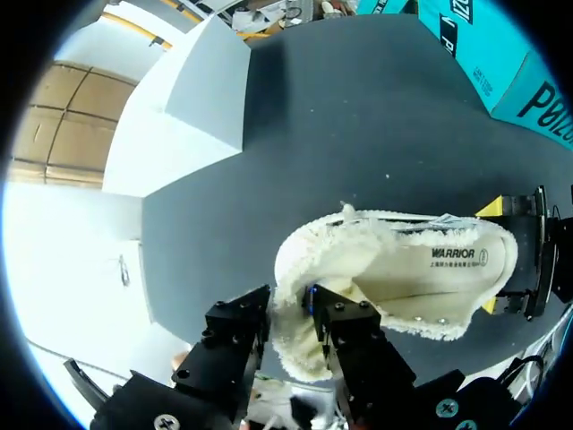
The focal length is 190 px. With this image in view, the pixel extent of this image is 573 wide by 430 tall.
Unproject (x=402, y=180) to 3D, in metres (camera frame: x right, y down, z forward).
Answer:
(0.121, -0.043, 0.179)

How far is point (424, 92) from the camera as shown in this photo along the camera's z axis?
0.529ft

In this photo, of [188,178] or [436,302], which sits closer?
[436,302]

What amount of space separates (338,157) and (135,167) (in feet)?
1.059

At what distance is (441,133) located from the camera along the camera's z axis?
0.513ft

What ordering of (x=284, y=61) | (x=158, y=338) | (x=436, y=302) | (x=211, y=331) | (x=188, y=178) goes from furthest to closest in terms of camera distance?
(x=158, y=338), (x=188, y=178), (x=284, y=61), (x=436, y=302), (x=211, y=331)

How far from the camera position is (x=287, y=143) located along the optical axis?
0.237 metres

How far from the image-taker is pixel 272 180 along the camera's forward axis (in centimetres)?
24.3

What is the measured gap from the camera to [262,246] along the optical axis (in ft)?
0.797

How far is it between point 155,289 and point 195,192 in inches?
11.93

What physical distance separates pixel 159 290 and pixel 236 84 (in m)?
0.481

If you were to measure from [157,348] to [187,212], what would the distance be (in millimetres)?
1488

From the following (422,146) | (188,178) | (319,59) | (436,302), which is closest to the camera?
(436,302)

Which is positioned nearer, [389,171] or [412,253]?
[412,253]

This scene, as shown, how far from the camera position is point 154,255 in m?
0.371

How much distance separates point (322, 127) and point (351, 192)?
9.2 cm

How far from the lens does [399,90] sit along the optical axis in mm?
177

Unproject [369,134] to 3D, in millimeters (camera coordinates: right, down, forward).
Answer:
(92, -101, 195)

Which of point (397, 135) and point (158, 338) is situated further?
point (158, 338)

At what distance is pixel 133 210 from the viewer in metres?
0.943

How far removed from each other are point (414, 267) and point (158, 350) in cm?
174.3

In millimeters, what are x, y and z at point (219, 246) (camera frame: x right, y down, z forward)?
(-110, 41, 274)

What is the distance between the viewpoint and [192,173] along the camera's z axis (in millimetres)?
312
